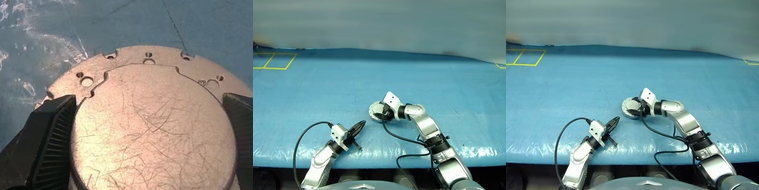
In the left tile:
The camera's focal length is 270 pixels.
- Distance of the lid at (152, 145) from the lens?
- 8.9 centimeters, roughly.
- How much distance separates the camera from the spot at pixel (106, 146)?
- Roughly 8.9 centimeters.
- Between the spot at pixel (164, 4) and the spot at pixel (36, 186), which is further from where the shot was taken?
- The spot at pixel (164, 4), by depth.
